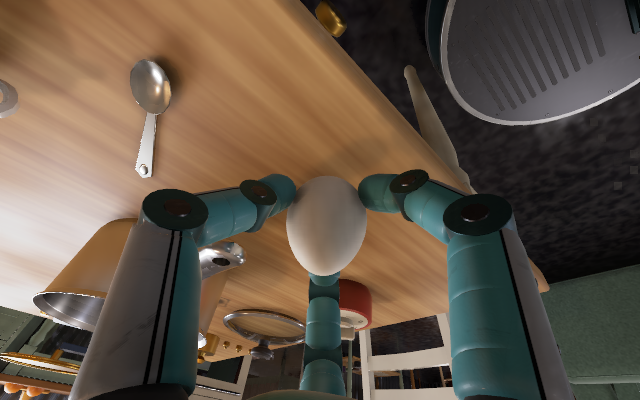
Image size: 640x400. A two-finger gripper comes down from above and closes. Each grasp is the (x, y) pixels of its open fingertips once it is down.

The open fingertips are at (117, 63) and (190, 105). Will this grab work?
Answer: Yes

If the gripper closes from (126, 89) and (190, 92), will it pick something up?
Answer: Yes

